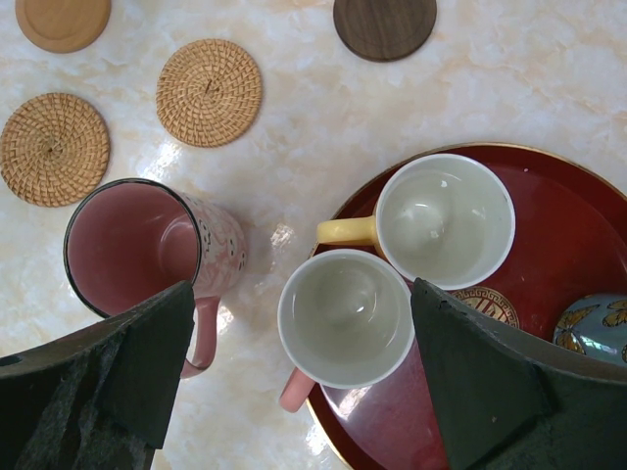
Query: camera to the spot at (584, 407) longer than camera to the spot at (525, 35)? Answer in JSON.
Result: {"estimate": false}
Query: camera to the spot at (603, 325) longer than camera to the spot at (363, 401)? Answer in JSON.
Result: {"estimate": false}
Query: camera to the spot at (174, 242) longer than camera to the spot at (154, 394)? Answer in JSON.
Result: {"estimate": true}
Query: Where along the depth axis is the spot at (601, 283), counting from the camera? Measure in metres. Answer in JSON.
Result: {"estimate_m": 0.314}
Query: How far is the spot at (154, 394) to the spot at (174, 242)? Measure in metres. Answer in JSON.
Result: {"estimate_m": 0.245}
